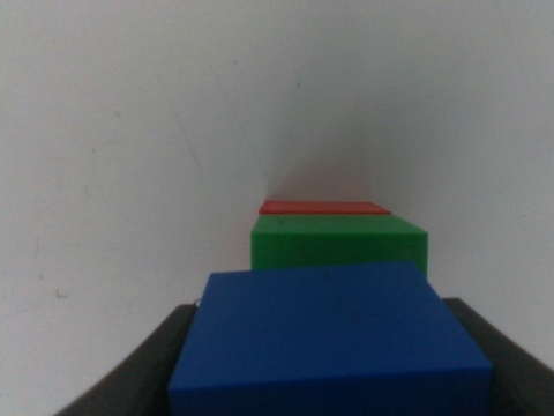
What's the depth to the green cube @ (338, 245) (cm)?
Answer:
15 centimeters or so.
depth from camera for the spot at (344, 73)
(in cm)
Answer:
Roughly 24 centimeters.
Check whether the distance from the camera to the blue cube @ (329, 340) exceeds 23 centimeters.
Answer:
no
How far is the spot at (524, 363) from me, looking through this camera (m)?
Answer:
Close to 0.08 meters.
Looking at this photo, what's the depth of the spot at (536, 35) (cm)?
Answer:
Roughly 23 centimeters.
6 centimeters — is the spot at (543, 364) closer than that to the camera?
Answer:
no
